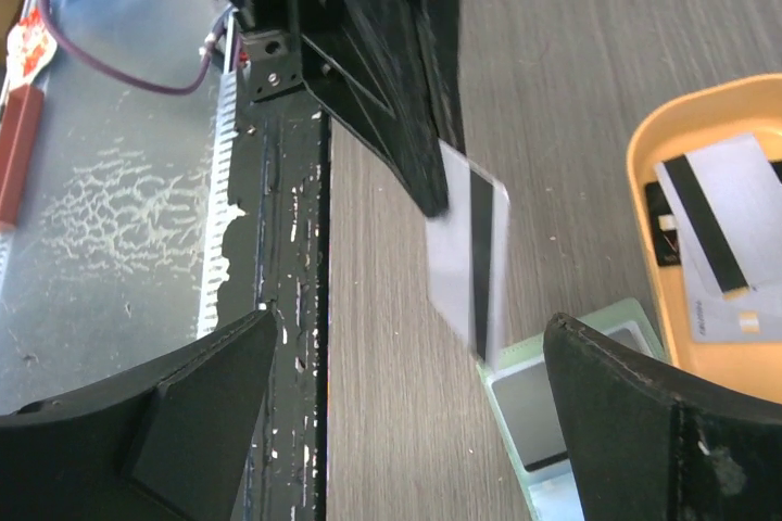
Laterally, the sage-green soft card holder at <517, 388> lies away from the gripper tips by 64 millimeters right.
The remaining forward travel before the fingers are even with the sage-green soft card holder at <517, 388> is 41 millimeters.
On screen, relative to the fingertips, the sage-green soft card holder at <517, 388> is lower.
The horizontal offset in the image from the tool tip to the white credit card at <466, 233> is 20 millimeters right.
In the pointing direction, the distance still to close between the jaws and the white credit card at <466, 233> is 28 millimeters.
